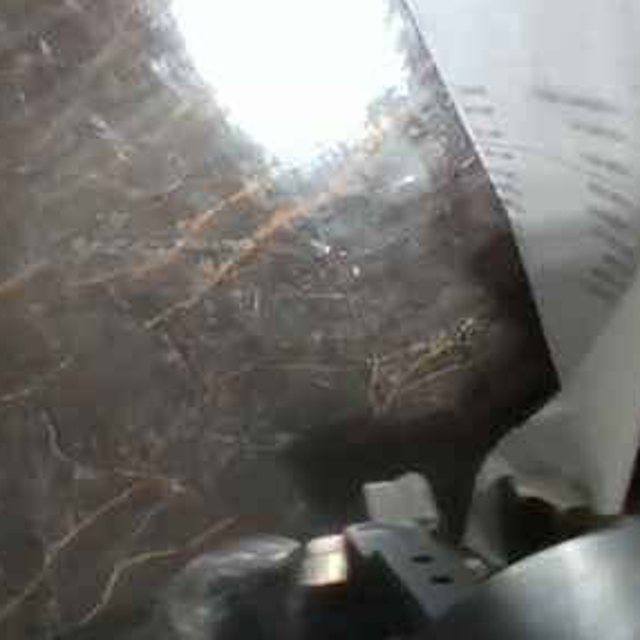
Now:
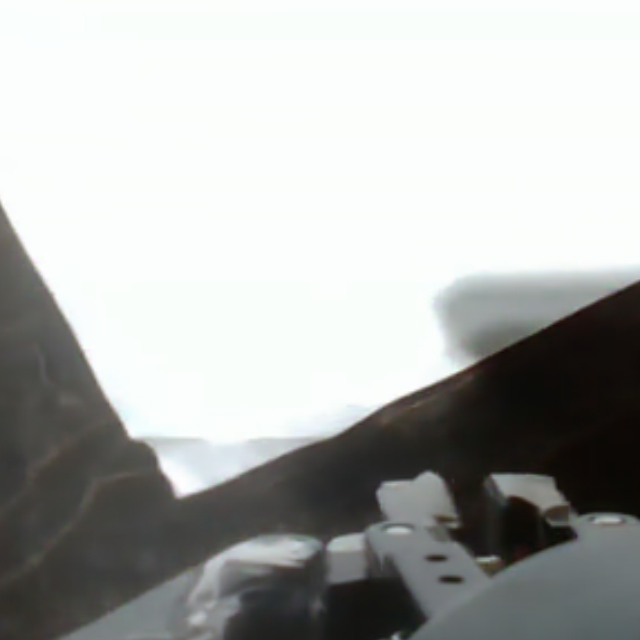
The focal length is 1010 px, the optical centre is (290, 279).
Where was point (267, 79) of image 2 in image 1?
[291, 103]
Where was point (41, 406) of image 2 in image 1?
[54, 480]
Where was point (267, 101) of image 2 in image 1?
[293, 128]
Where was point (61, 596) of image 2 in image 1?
out of view
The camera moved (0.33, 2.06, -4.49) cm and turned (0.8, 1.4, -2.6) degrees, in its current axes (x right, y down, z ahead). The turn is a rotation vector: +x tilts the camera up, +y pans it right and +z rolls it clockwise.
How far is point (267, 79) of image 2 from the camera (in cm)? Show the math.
Same point in image 1: (291, 103)
Lens distortion: small
With the camera's turn undone = (291, 103) rotated by (-0.8, -1.4, 2.6) degrees = (274, 117)
Parallax in y = 117 − 79 = 38 px
Pixels from centre = 117 − 279 = -162 px
Depth = (focal length × move down − pixels from centre × move ahead) ÷ parallax = (1010 × 2.06 − (-162) × (-4.49)) ÷ 38 = (2080.6 − 727.38) ÷ 38 = 1353.22 ÷ 38 = 35.6 cm
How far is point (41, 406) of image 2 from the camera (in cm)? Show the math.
Same point in image 1: (54, 480)
Lens distortion: small
With the camera's turn undone = (54, 480) rotated by (-0.8, -1.4, 2.6) degrees = (18, 484)
Parallax in y = 484 − 406 = 78 px
Pixels from centre = 484 − 279 = 205 px
Depth = (focal length × move down − pixels from centre × move ahead) ÷ parallax = (1010 × 2.06 − 205 × (-4.49)) ÷ 78 = (2080.6 − (-920.45)) ÷ 78 = 3001.05 ÷ 78 = 38.5 cm
